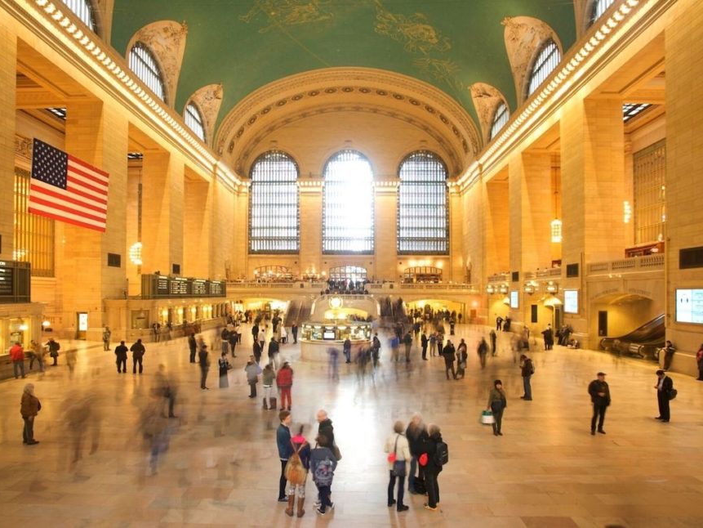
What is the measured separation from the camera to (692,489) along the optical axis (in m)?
6.38

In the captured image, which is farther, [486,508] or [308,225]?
[308,225]

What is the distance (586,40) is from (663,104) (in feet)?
28.5

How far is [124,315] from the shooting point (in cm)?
2158

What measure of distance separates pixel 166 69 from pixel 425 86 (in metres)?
19.1

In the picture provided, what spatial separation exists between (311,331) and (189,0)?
57.4ft

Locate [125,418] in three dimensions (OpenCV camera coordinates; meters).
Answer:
(-4.06, 2.76, 9.27)

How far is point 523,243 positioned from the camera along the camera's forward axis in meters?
29.1

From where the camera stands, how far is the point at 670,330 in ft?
51.8

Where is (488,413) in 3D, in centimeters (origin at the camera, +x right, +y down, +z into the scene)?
(231, 253, 905)

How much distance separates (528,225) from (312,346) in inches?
660

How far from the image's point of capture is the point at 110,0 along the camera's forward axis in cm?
2107

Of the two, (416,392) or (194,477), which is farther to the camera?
(416,392)

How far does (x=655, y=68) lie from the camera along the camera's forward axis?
19.6 m

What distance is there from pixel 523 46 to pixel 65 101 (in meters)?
22.2

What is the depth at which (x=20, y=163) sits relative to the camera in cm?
2688

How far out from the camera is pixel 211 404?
417 inches

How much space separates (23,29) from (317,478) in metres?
17.6

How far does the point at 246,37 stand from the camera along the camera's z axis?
30119 mm

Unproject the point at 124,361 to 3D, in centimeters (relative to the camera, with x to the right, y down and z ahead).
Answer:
(-622, 267, 1414)

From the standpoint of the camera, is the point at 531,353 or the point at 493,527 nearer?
the point at 493,527

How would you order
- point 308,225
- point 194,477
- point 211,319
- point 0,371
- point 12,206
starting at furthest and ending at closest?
1. point 308,225
2. point 211,319
3. point 12,206
4. point 0,371
5. point 194,477

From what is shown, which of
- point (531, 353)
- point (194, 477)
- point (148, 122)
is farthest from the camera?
point (148, 122)
